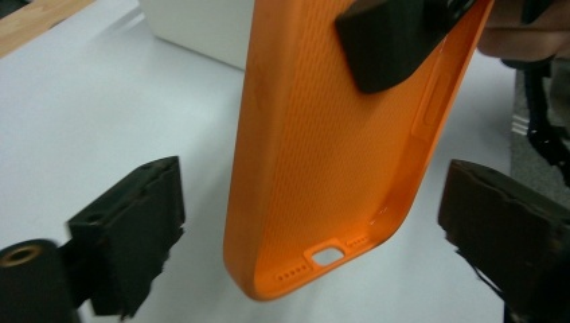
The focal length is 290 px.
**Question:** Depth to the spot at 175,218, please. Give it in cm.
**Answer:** 9.9 cm

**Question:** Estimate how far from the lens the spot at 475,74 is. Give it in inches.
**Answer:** 13.2 in

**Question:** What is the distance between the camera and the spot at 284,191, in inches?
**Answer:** 2.7 in

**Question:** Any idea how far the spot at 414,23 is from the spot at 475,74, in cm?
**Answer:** 34.5 cm

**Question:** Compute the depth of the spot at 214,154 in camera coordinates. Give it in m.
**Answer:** 0.253 m

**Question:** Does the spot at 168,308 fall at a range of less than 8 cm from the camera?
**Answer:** No

